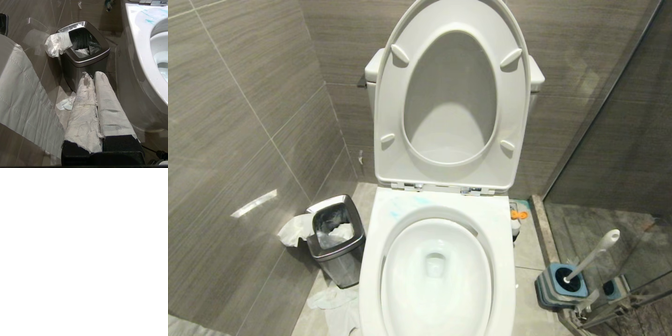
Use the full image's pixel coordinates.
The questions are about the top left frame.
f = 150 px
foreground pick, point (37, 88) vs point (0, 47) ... point (0, 47)
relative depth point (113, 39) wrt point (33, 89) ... 81.8 centimetres
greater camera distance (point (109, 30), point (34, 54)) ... point (109, 30)
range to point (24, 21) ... 37.8 centimetres
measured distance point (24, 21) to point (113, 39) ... 78.8 centimetres
